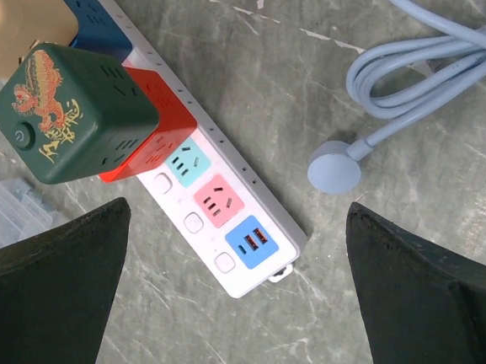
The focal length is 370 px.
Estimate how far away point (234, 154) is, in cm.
29.8
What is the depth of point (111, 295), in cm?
13.1
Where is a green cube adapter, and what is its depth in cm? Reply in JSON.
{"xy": [73, 113], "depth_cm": 17.6}
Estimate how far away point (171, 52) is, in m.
0.314
